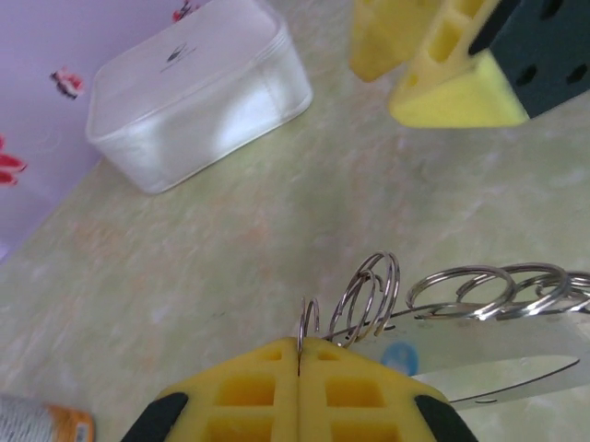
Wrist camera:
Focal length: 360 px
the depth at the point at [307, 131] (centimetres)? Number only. 41.2
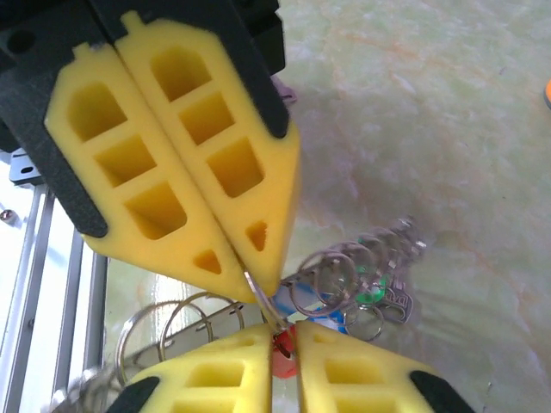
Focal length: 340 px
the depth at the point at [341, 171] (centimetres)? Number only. 26.5
